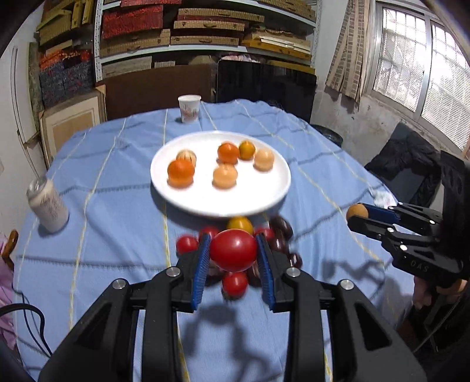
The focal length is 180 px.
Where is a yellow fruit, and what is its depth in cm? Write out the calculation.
Position in the image: (238, 222)
Edge pixels: (228, 221), (252, 226)
Size in pixels = √((252 - 228)² + (226 - 221)²) = 25 px
Real size ≈ 3.3 cm
Depth = focal length × real size / size in pixels = 180 × 3.3 / 25 = 23.8 cm
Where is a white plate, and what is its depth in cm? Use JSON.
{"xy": [257, 191], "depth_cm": 32.0}
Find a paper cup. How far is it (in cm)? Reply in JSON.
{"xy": [190, 102], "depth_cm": 49.0}
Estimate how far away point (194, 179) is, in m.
0.328
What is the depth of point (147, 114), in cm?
57.9
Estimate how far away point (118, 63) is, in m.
0.870
